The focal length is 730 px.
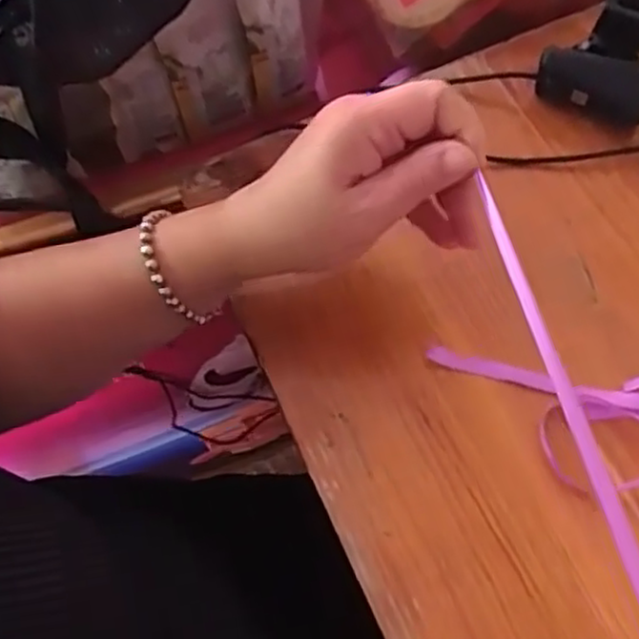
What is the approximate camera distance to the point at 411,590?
35.3 centimetres

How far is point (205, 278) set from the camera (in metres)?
0.36

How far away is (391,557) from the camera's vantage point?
0.36 metres

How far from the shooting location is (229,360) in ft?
2.56

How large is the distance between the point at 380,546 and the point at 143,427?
52.9cm

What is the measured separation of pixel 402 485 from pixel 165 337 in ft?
0.48

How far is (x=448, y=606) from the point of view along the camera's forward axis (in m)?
0.35

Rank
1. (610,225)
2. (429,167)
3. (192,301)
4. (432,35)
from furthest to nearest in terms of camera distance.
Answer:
(432,35)
(610,225)
(192,301)
(429,167)

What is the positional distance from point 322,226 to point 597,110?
231 mm

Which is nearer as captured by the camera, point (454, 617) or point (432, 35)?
point (454, 617)

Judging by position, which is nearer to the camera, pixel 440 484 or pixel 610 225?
pixel 440 484

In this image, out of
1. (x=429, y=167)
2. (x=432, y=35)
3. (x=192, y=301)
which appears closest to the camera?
(x=429, y=167)

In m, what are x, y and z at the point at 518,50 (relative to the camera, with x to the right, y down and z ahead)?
(0.136, -0.184, 0.498)

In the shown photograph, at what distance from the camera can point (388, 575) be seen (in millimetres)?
360

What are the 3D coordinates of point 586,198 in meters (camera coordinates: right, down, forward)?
(0.164, -0.074, 0.446)

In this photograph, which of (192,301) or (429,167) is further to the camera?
(192,301)

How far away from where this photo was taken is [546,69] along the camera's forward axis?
45.0 centimetres

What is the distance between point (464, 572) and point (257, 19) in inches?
13.85

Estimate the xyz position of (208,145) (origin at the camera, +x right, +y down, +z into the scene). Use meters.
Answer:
(-0.080, -0.125, 0.530)

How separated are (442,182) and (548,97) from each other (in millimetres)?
173

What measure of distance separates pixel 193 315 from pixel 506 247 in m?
0.16

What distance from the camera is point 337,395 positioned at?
39.8 cm

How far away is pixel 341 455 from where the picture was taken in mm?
388
